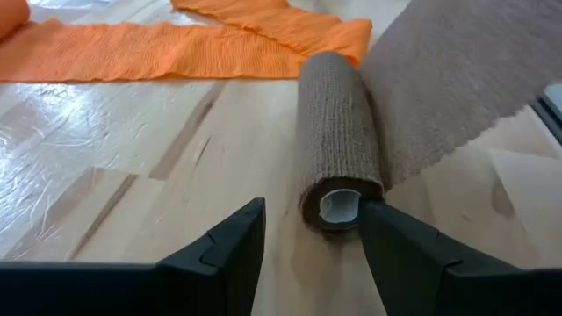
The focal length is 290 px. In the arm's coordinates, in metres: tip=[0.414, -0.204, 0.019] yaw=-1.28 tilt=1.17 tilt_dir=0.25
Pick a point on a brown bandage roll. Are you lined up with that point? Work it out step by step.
Brown bandage roll: pixel (341, 145)
Going straight down, the gripper lands at: (308, 210)
Offset right in the picture ≈ 0.011 m
Offset up in the picture ≈ 0.021 m
Picture right, in the arm's axes = (cos(yaw), sin(yaw)) = (cos(-1.28), sin(-1.28)) = (0.287, -0.958)
Picture up, in the arm's axes = (-sin(yaw), cos(yaw)) = (0.958, 0.287)
Move = offset right × picture right + offset up × picture up = 0.011 × (0.287, -0.958) + 0.021 × (0.958, 0.287) = (0.023, -0.005) m
Goal = tip + move = (0.414, -0.204) + (0.023, -0.005) = (0.437, -0.209) m
Length of the move = √(0.023² + (-0.005)²) = 0.024 m
Lined up (within 0.02 m)? 0.024 ≥ 0.02, so no
